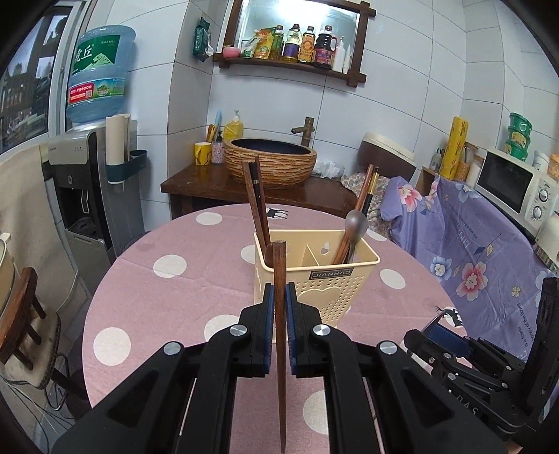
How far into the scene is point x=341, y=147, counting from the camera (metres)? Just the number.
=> 1.044
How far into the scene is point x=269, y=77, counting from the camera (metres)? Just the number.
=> 0.868
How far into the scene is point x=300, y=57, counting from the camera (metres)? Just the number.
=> 0.740
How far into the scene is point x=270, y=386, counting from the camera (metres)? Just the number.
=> 0.225
